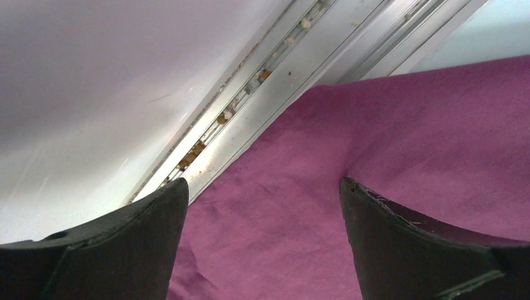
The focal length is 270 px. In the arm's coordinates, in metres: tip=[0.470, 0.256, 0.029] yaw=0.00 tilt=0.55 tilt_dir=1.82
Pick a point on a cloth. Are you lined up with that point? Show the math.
Cloth: pixel (422, 134)
Where the gripper would land: (265, 176)
Offset right in the image ≈ 0.079 m
Offset up in the image ≈ 0.030 m
Image right, in the arm's axes = (cos(yaw), sin(yaw)) = (cos(0.00), sin(0.00)) = (1.000, 0.000)
Image up, in the arm's axes = (-sin(yaw), cos(yaw)) = (0.000, 1.000)
Move = offset right × image right + offset up × image up = 0.079 × (1.000, 0.000) + 0.030 × (0.000, 1.000) = (0.079, 0.030) m
New position = tip + move = (0.470, 0.256) + (0.079, 0.030) = (0.549, 0.286) m
Length of the move = √(0.079² + 0.030²) = 0.085 m
Lined up (within 0.02 m)? 0.085 ≥ 0.02, so no
